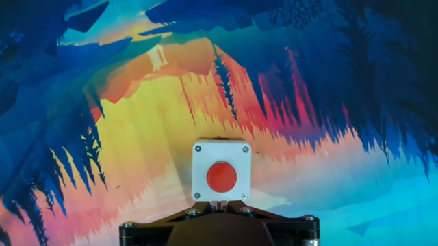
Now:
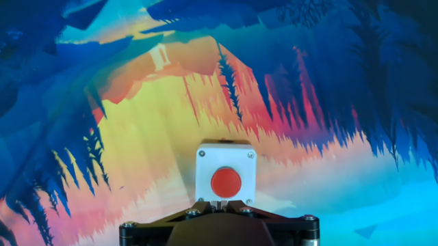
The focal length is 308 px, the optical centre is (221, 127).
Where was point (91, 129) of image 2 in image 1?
[89, 128]
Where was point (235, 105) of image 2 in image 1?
[230, 103]
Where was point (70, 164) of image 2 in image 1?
[67, 163]
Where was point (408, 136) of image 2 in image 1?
[397, 132]
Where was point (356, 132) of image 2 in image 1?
[347, 129]
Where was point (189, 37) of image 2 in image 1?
[186, 38]
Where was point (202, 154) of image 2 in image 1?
[198, 149]
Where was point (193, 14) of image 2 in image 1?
[189, 16]
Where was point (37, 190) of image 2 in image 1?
[34, 190]
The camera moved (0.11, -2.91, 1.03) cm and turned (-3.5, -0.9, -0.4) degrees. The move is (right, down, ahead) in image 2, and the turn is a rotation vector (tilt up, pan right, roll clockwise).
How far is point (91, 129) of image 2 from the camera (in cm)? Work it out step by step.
Match in image 1: (89, 128)
Lens distortion: small
Without the rotation = (89, 128) rotated by (3.5, 0.9, 0.4) degrees = (95, 108)
Disparity in y = 108 - 129 = -21 px
Pixels from centre = 108 - 127 = -19 px
Depth = (focal length * move down - pixels from centre * move ahead) / disparity = (308 * (-2.91) - (-19) * 1.03) / (-21) = (-896.28 - (-19.57)) / (-21) = -876.71 / (-21) = 41.7 cm
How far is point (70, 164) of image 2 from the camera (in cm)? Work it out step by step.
Match in image 1: (67, 163)
Lens distortion: small
Without the rotation = (67, 163) rotated by (3.5, 0.9, 0.4) degrees = (74, 143)
Disparity in y = 143 - 164 = -21 px
Pixels from centre = 143 - 127 = 16 px
Depth = (focal length * move down - pixels from centre * move ahead) / disparity = (308 * (-2.91) - 16 * 1.03) / (-21) = (-896.28 - 16.48) / (-21) = -912.76 / (-21) = 43.5 cm
